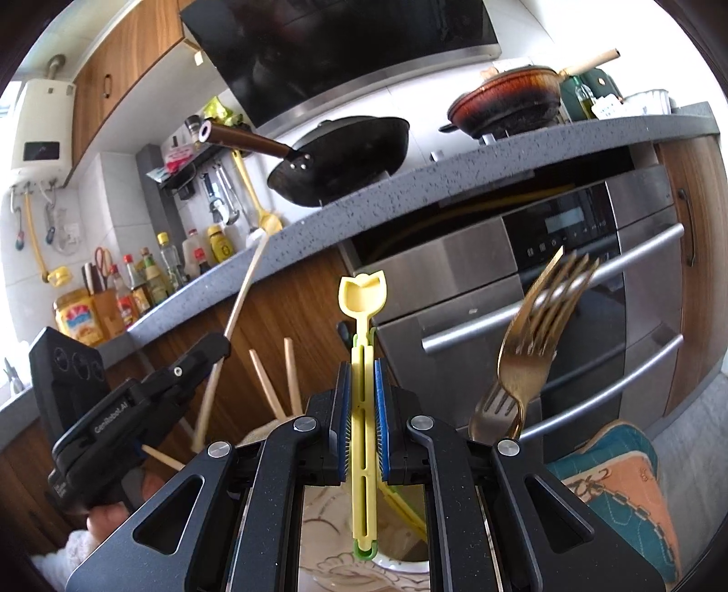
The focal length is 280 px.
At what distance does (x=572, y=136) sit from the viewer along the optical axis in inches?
9.11

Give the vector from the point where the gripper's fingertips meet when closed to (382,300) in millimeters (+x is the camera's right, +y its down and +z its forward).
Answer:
(8, -37, 11)

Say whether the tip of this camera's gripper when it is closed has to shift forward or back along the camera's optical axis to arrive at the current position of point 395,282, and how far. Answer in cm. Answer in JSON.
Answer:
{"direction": "forward", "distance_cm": 21.3}

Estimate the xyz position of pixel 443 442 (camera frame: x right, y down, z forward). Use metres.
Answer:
(0.022, 0.039, 0.068)

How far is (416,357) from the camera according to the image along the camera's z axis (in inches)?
14.41

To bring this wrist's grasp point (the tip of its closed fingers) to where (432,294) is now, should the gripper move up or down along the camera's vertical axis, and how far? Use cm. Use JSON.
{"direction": "up", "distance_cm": 4.4}

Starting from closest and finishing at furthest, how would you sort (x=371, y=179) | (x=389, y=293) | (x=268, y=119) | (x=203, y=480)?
(x=203, y=480), (x=389, y=293), (x=371, y=179), (x=268, y=119)

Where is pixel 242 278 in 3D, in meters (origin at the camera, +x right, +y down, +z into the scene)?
(-0.156, -0.030, 0.335)

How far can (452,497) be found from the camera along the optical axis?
1.94 inches

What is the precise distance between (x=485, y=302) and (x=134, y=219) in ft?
3.89

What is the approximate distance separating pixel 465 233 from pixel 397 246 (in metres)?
0.09

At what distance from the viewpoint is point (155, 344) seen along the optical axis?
42.9 cm

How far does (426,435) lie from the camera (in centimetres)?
7.3

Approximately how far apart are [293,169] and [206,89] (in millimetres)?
696

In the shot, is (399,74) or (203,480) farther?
(399,74)

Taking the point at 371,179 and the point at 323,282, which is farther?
the point at 371,179

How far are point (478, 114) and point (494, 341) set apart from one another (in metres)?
0.48

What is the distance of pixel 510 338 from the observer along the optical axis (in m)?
0.09

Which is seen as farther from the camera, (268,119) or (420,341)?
(268,119)

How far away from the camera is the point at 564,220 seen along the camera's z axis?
0.29 meters

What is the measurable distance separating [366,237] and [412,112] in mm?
674

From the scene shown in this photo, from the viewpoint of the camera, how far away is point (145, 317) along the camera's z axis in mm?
385

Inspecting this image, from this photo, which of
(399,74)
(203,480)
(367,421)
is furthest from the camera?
(399,74)

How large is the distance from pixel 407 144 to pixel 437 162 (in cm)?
35.4

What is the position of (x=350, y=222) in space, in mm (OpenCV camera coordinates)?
(-16, -86, 300)

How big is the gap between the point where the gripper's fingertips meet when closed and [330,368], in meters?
0.27

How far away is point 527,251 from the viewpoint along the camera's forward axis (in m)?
0.31
